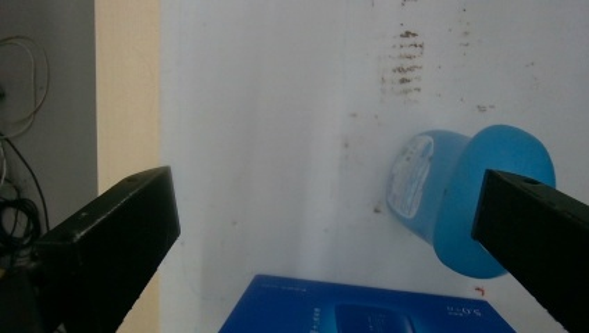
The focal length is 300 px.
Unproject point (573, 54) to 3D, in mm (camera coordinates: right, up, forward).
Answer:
(262, 106, 282)

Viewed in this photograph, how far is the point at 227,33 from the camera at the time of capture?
32.2 centimetres

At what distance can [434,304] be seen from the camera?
0.29 m

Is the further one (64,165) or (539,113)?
(64,165)

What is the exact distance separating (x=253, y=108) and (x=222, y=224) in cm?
13.3

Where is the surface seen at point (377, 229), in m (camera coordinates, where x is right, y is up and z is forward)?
(0.087, -0.067, 0.319)

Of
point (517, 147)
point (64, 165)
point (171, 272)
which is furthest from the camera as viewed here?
point (64, 165)

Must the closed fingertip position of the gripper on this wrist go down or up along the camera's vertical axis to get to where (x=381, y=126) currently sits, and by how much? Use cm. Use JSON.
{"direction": "up", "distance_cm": 4.9}

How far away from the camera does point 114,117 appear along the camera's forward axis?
0.37 meters

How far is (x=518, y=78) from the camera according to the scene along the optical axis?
0.29m

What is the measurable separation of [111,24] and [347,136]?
0.31 meters

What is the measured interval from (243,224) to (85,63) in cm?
111.9

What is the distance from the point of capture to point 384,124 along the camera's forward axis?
309mm

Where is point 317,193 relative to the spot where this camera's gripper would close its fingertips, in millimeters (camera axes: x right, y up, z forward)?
(15, -21, 211)

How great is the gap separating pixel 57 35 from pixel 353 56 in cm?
126.3

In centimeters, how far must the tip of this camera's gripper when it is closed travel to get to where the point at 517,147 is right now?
11.5

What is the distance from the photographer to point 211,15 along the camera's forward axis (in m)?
0.32

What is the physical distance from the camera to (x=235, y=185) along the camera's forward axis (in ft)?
1.10

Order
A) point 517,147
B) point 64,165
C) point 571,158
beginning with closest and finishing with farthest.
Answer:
1. point 517,147
2. point 571,158
3. point 64,165

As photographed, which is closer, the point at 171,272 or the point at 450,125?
the point at 450,125

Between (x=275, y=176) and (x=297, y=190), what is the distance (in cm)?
2.8

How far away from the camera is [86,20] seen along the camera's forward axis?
107.2cm

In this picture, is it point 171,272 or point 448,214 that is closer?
point 448,214

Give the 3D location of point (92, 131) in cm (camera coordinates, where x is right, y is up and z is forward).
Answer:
(-74.7, 13.2, 110.5)

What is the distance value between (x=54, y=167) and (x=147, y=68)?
108.8 centimetres

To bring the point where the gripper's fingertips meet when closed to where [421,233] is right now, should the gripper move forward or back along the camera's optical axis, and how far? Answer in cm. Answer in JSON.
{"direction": "forward", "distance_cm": 7.7}

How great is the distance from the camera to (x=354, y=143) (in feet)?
1.03
